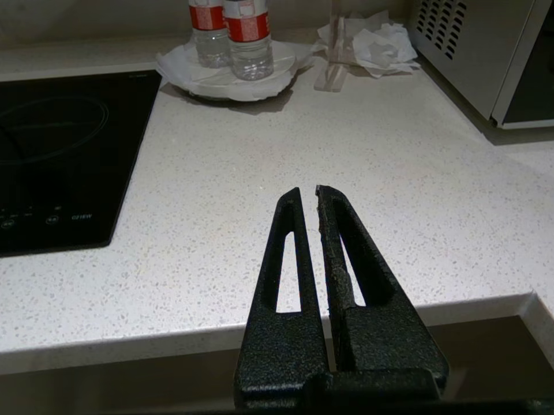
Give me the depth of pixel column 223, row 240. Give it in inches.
About 14.8 in.

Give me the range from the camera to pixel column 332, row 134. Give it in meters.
Its depth is about 0.508 m.

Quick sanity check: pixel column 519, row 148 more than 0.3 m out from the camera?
yes

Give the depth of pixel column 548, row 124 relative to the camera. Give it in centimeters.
I'd say 45.2 cm.

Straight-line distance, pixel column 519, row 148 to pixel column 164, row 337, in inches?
roughly 18.6 in

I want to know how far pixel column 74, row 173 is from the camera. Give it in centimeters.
Roughly 46.0 cm.

